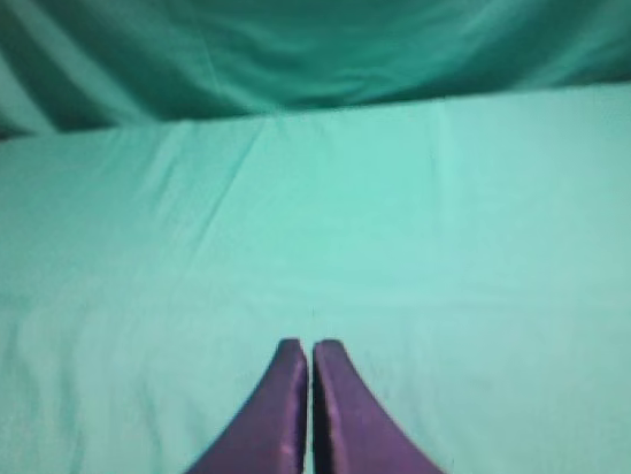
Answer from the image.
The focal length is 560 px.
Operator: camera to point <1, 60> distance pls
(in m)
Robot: 0.807 m
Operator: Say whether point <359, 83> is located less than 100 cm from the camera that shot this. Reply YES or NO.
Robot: YES
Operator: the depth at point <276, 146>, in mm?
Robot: 681 mm
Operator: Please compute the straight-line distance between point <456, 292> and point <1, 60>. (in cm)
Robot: 73.5 cm
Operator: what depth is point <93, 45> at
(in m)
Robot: 0.765 m
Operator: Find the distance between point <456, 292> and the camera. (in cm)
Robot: 43.8 cm
